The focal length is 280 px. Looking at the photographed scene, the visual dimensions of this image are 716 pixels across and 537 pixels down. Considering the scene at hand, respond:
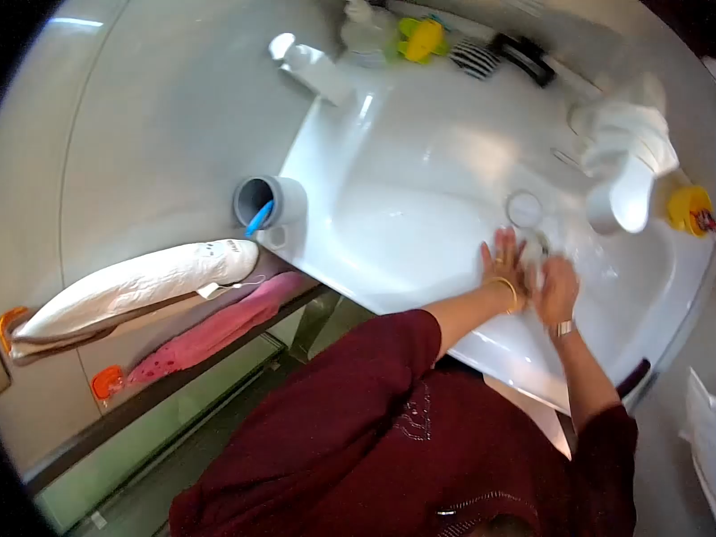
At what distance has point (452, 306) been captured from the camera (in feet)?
1.181

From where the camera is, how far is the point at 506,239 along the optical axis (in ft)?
1.531

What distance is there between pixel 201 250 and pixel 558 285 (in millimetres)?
493

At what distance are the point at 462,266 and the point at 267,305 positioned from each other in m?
0.410

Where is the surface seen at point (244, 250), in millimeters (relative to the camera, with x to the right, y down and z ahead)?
(-155, -24, 353)

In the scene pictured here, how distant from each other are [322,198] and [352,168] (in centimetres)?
6.9

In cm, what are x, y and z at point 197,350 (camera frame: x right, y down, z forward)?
(-28.0, 13.7, 40.4)

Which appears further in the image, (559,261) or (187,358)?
(187,358)

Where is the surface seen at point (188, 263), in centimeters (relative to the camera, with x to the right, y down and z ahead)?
(-19.3, -0.6, 27.1)

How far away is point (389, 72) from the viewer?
0.350 meters

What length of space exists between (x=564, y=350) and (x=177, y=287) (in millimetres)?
529

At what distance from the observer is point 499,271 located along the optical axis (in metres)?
0.446

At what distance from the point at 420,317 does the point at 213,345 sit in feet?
1.237

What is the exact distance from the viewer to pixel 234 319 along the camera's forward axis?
48.8 centimetres

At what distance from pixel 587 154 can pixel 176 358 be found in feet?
1.951

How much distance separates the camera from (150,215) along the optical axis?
378 millimetres

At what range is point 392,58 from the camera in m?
0.327

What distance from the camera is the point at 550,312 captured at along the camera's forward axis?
34.7 centimetres

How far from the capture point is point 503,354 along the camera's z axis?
0.403 metres
